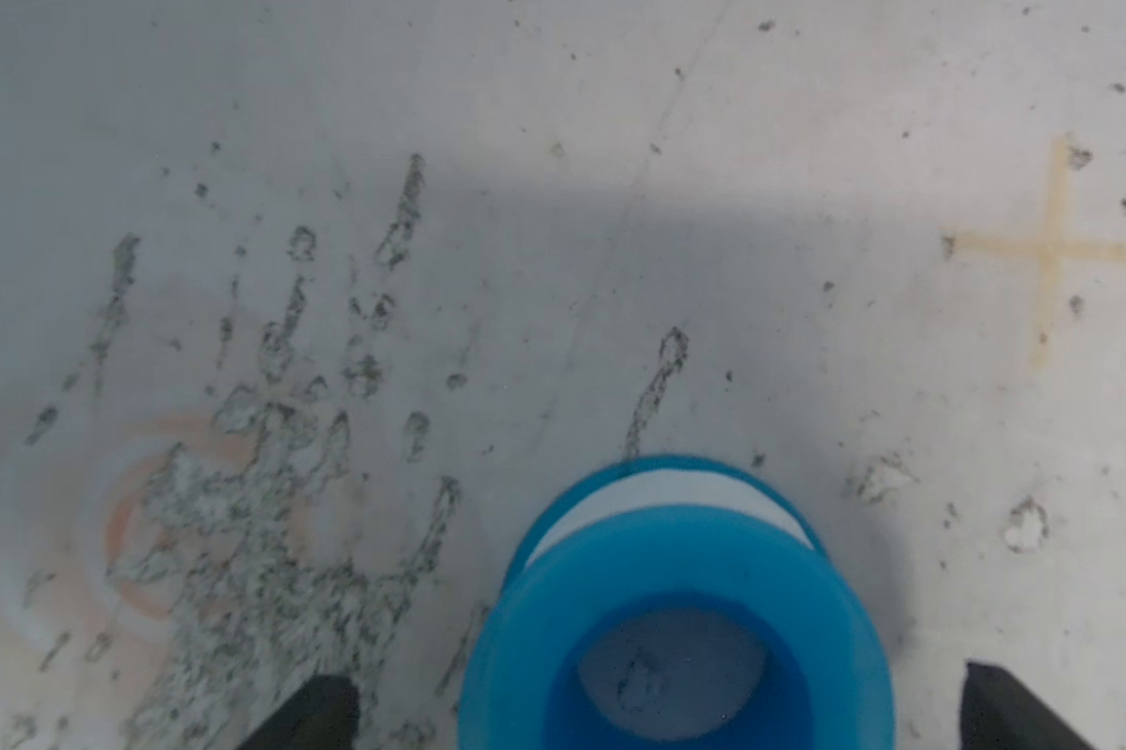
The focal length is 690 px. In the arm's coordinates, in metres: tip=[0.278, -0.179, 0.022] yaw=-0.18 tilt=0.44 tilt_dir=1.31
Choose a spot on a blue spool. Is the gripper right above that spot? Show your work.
Blue spool: pixel (675, 559)
Spot straight below the gripper: (651, 640)
Error right in the image: about 0.003 m
Error up in the image: about 0.020 m
Image right, in the arm's axes = (cos(yaw), sin(yaw)) = (cos(-0.18), sin(-0.18)) = (0.984, -0.179)
Image up, in the arm's axes = (-sin(yaw), cos(yaw)) = (0.179, 0.984)
Move = error right * image right + error up * image up = 0.003 * (0.984, -0.179) + 0.020 * (0.179, 0.984) = (0.007, 0.019) m
Goal = tip + move = (0.278, -0.179) + (0.007, 0.019) = (0.285, -0.160) m
Distance to move = sqrt(0.007^2 + 0.019^2) = 0.02025 m
Lined up (within 0.02 m)? 0.02025 >= 0.02, so no
